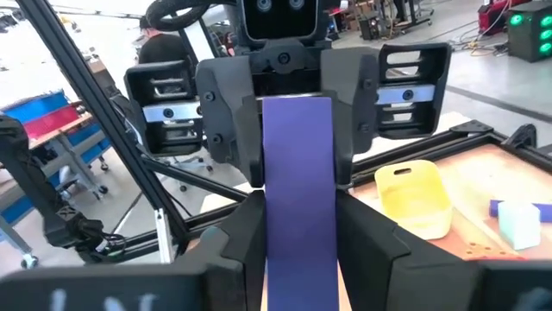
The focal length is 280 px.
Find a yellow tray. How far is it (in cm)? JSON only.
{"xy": [414, 199], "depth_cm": 50.8}
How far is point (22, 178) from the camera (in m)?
0.62
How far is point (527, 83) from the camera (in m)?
2.39
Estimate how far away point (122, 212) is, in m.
2.96
